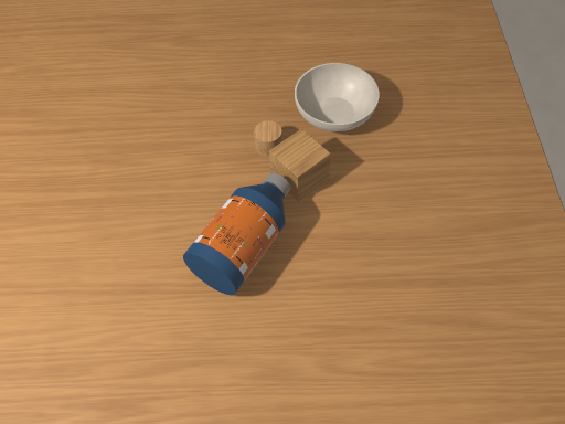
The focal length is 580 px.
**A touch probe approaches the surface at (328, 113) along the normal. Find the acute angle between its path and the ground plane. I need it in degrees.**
about 90°

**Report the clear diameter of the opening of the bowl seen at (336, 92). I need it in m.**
about 0.101m

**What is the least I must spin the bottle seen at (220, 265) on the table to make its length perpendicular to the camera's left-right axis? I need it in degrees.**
about 34°

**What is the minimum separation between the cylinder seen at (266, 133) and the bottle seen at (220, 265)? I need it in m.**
about 0.055m

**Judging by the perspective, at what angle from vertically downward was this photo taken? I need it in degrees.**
about 33°

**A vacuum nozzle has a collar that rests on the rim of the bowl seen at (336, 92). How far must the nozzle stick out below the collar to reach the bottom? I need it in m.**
about 0.035m

